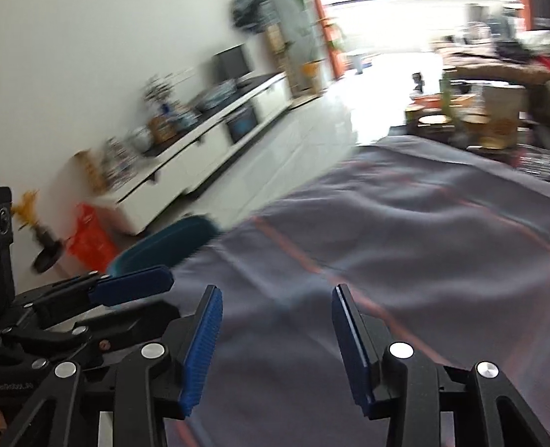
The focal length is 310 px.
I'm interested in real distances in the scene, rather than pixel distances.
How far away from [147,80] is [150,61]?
152 mm

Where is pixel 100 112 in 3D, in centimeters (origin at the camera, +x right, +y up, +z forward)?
(-109.6, 69.2, 159.7)

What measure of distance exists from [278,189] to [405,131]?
37.26 inches

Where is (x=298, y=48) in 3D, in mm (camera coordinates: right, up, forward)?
(251, 1845, 2843)

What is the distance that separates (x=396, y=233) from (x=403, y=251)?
0.020 meters

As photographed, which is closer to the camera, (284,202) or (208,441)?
(208,441)

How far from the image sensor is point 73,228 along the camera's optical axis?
1522 millimetres

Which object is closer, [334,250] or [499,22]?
[334,250]

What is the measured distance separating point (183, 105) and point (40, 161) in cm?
114.4

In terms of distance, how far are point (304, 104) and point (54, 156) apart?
2.347 m

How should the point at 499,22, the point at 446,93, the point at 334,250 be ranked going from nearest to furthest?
the point at 334,250 → the point at 446,93 → the point at 499,22

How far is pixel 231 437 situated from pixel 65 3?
225.4 centimetres

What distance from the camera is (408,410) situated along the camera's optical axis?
0.052 meters

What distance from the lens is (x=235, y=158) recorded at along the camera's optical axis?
2287 millimetres

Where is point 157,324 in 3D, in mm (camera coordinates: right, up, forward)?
(-53, -46, 124)

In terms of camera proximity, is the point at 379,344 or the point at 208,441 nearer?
the point at 379,344

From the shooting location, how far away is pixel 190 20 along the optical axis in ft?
6.734

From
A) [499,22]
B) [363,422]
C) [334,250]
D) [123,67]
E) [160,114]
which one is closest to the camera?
[363,422]

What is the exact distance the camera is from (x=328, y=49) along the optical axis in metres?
3.039

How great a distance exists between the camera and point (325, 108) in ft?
8.802

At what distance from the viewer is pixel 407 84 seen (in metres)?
2.678

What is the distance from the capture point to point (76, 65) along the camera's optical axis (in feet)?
4.548

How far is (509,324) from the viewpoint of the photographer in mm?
154
